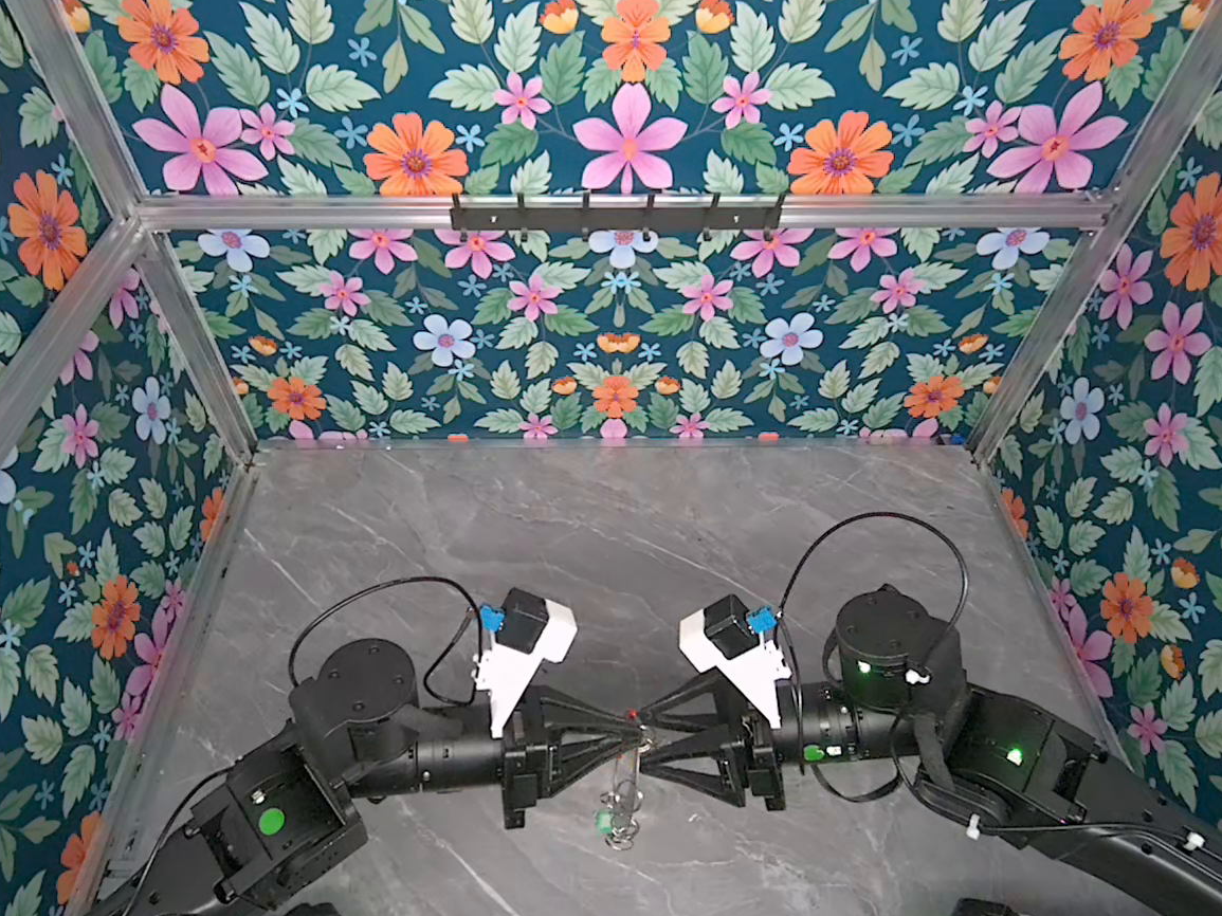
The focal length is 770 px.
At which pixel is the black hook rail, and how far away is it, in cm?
(583, 215), 94.1 cm
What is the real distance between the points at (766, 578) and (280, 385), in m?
0.779
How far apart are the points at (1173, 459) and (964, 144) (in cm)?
43.5
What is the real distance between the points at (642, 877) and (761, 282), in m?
0.760
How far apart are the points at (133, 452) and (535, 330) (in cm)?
55.5
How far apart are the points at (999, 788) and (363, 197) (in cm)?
89.6
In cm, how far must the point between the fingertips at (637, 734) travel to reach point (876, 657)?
17.6
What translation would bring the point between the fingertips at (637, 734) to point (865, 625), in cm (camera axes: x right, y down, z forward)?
14.1, -8.6, -5.9
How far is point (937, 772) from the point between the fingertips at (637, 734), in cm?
19.6
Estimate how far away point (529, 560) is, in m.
1.098
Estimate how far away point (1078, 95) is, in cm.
86.2
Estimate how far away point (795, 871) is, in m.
0.837
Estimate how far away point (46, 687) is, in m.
0.835
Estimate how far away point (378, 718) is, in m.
0.449
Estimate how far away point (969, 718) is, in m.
0.516
